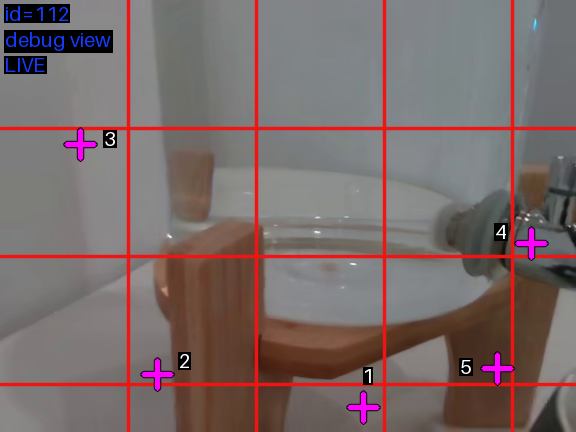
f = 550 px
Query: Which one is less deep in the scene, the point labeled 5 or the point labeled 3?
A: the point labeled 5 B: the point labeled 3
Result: A
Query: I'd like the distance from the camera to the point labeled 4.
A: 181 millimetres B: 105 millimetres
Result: A
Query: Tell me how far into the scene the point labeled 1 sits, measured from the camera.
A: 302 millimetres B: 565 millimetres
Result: A
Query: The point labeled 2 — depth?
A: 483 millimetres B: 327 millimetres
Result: B
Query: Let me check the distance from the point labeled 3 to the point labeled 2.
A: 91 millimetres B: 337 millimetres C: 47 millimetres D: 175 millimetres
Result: D
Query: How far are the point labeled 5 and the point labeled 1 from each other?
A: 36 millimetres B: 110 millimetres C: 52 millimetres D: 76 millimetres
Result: D
